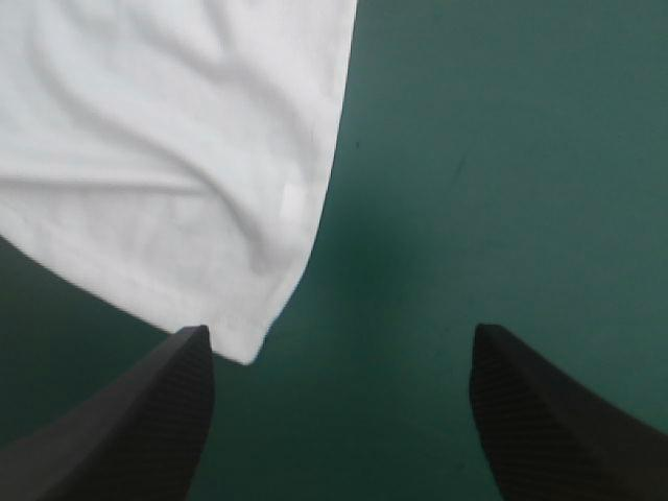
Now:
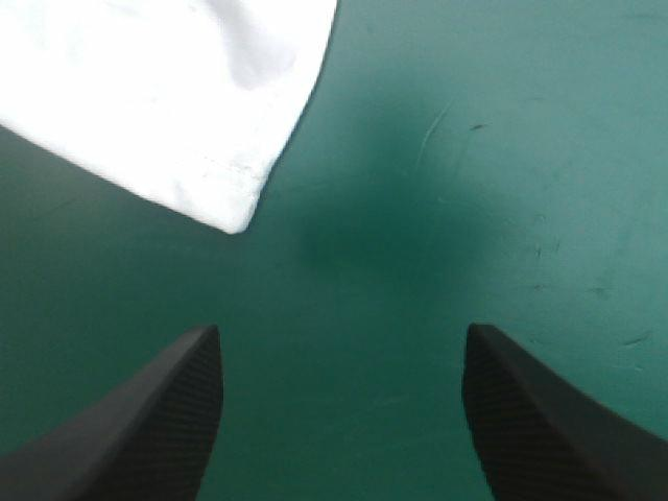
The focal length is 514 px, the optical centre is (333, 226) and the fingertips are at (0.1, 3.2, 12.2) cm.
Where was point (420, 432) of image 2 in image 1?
out of view
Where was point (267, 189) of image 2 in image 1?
[269, 335]
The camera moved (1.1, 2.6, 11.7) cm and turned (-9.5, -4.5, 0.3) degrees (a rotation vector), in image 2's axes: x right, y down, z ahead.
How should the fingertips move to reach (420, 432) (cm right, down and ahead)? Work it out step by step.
Same point in image 1: out of view, so can't triangulate
Estimated depth ~ 19.8 cm
Right of the camera = (x - centre x) * depth / focal length = (420 - 333) * 19.8 / 514 = 3.4 cm
Down from the camera = (y - centre y) * depth / focal length = (432 - 226) * 19.8 / 514 = 7.9 cm
From the fingertips = (right, down, depth) - fingertips = (3.4, 7.9, 19.8) - (0.1, 3.2, 12.2) = (3.3, 4.7, 7.6) cm
Between the fingers? no
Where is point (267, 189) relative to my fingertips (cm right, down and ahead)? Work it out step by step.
Same point in image 1: (269, 335)
Lens distortion: small
With the camera's turn undone = (269, 335) rotated by (9.5, 4.5, -0.3) degrees = (311, 248)
Parallax in y = 248 - 189 = 59 px
Pixels from centre = 248 - 226 = 22 px
Depth = (focal length * move down - pixels from centre * move ahead) / parallax = (514 * 2.6 - 22 * 11.7) / 59 = (1336.4 - 257.4) / 59 = 1079 / 59 = 18.3 cm
Right of the camera = (x - centre x) * depth / focal length = (267 - 333) * 18.3 / 514 = -2.3 cm
Down from the camera = (y - centre y) * depth / focal length = (189 - 226) * 18.3 / 514 = -1.3 cm
From the fingertips = (right, down, depth) - fingertips = (-2.3, -1.3, 18.3) - (0.1, 3.2, 12.2) = (-2.4, -4.5, 6.1) cm
Between the fingers? no
